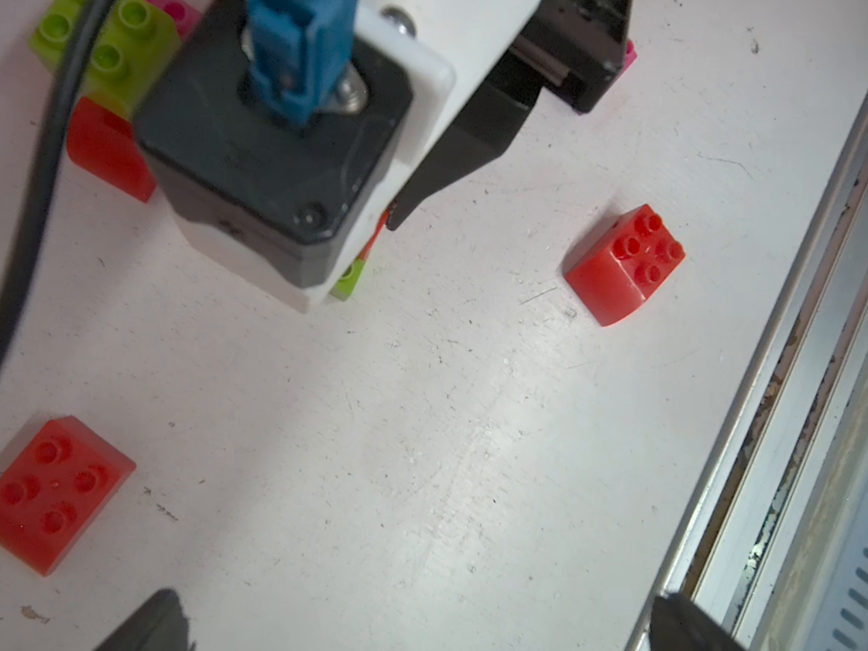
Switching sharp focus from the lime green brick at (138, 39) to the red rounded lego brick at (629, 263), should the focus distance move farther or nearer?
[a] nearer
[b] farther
b
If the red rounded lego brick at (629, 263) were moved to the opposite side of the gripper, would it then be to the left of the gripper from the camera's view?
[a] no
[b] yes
b
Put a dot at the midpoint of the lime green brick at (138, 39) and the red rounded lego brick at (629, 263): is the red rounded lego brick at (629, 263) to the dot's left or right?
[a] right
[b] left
a
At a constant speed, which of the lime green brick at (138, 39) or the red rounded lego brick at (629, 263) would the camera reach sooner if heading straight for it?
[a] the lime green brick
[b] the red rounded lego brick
a
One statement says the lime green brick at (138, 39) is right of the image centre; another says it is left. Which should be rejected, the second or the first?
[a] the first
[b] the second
a
